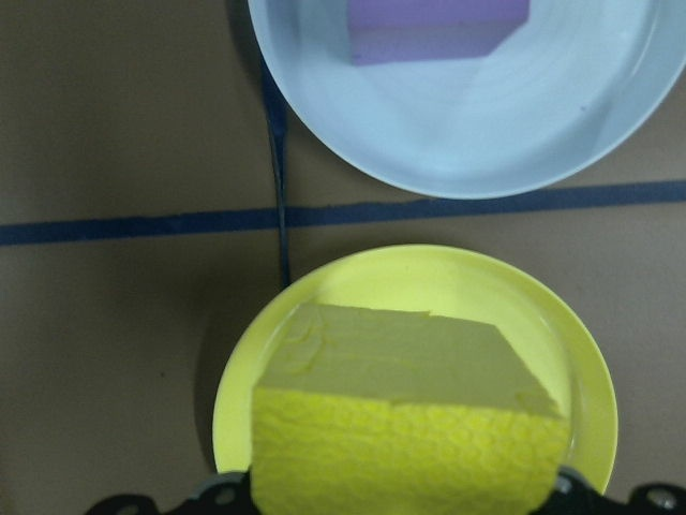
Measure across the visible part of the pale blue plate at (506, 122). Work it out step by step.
Physical size: about 15.6 cm
Edges: (286, 99), (661, 99)
Apparent size = 661 - 286 = 375 px
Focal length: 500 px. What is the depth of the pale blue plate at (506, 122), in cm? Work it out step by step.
Distance from the camera = focal length * physical size / apparent size = 500 * 15.6 / 375 = 20.8 cm
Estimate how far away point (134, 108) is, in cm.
22.7
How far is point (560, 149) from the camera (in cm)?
21.4
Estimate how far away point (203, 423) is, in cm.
25.3
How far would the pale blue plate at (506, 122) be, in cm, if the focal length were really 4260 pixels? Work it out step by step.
Distance from the camera = focal length * physical size / apparent size = 4260 * 15.6 / 375 = 177.2 cm
